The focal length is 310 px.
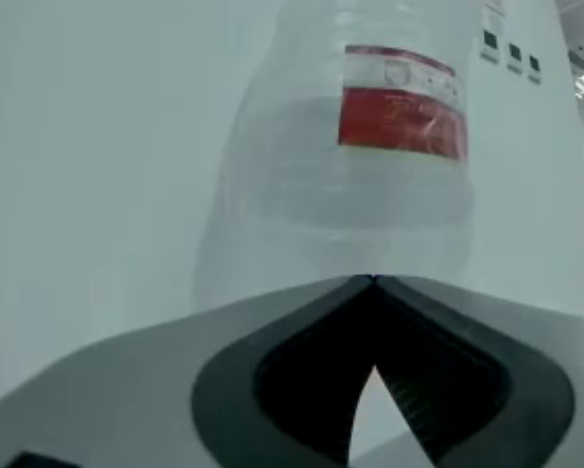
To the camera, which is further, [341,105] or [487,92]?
[487,92]

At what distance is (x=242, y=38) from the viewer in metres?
0.435

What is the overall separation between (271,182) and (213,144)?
155 mm

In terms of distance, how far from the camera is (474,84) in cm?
64.0

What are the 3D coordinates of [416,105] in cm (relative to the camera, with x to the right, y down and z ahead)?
(11.2, -11.4, 25.2)

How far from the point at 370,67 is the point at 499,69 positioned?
0.751 meters

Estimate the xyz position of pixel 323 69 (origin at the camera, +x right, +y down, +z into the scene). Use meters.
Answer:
(0.024, -0.153, 0.268)

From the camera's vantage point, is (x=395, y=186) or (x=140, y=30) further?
(x=140, y=30)

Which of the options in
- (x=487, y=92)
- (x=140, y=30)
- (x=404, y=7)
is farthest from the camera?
(x=487, y=92)

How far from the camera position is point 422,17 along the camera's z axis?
24.9 cm

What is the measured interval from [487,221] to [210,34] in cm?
71.3

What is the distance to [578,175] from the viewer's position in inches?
36.02

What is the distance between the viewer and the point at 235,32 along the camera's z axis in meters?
0.430

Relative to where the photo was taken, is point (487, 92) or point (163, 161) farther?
point (487, 92)

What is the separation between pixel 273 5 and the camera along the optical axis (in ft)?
1.457

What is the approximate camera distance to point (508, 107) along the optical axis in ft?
2.300

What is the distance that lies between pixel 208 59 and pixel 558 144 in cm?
115.8

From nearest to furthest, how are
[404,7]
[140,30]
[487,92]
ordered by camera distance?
[404,7] < [140,30] < [487,92]

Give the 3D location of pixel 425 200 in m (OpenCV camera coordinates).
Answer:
(0.121, -0.026, 0.274)

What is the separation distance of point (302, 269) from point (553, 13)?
65.73 inches

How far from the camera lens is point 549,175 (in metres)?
0.805

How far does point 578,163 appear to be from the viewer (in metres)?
0.913

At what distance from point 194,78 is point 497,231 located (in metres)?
0.747
